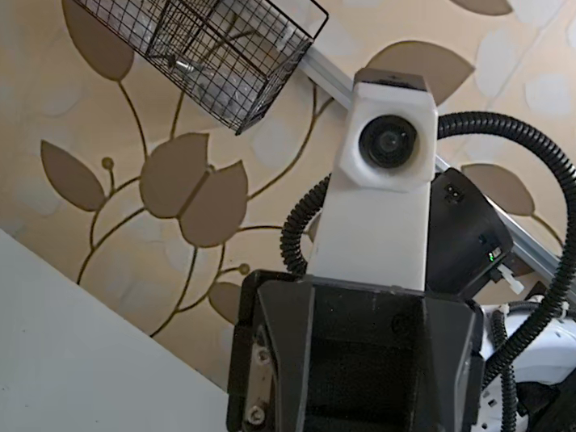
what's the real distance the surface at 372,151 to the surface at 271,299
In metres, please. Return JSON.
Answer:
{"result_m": 0.065}
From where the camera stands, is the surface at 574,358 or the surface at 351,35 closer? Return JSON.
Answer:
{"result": "surface at 574,358"}
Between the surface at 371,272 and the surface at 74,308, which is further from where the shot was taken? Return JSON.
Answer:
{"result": "surface at 74,308"}
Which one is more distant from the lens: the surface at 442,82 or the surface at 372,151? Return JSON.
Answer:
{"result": "surface at 442,82"}
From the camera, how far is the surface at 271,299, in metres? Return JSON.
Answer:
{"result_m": 0.193}
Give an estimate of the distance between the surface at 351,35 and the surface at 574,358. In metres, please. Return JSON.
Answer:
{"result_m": 0.441}
